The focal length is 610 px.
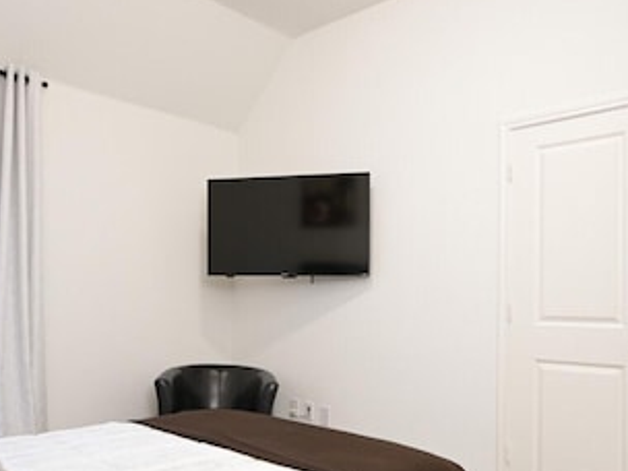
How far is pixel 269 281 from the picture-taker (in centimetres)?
455

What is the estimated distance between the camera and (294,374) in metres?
4.29

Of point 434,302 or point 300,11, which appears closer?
point 434,302

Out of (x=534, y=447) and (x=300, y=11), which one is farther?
(x=300, y=11)

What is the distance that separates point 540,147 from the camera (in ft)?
10.3

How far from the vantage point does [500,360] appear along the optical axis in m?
3.18

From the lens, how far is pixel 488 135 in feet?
11.1

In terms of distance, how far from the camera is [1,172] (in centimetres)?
362

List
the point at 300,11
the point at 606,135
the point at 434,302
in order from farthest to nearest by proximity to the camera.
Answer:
the point at 300,11, the point at 434,302, the point at 606,135

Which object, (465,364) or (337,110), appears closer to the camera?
(465,364)

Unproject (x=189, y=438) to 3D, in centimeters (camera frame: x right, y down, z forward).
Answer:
(-46, 77, 228)

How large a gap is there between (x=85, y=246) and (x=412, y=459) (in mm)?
2823

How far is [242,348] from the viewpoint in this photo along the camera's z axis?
4695mm

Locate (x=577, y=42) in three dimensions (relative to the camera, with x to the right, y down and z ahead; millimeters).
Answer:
(1316, -950, 3059)

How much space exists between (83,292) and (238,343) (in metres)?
1.25

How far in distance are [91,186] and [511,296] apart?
269 centimetres

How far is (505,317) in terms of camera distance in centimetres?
319

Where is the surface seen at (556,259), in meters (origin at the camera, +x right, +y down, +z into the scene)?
(1.24, 0.12, 3.03)

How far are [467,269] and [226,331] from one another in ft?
7.05

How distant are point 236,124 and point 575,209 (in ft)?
9.09

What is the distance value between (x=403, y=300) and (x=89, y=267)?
2003mm

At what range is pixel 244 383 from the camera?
4053 mm

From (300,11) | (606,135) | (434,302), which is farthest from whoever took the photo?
(300,11)
